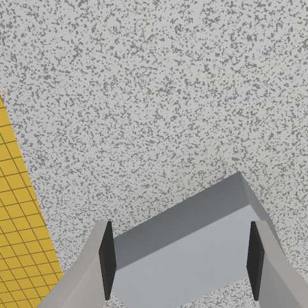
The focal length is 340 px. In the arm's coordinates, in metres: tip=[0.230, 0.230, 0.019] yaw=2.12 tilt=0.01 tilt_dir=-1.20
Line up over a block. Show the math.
Block: at (189, 247)
Going straight down, the gripper lands at: (182, 158)
Error right in the image ≈ 0.004 m
Error up in the image ≈ -0.034 m
Image right, in the arm's axes = (cos(yaw), sin(yaw)) = (cos(2.12), sin(2.12)) = (-0.522, 0.853)
Image up, in the arm's axes = (-sin(yaw), cos(yaw)) = (-0.853, -0.522)
Move = error right × image right + error up × image up = 0.004 × (-0.522, 0.853) + (-0.034) × (-0.853, -0.522) = (0.027, 0.021) m
New position = tip + move = (0.230, 0.230) + (0.027, 0.021) = (0.257, 0.251) m
Length of the move = √(0.027² + 0.021²) = 0.034 m
Lined up to begin with (within 0.02 m)? 0.034 ≥ 0.02, so no
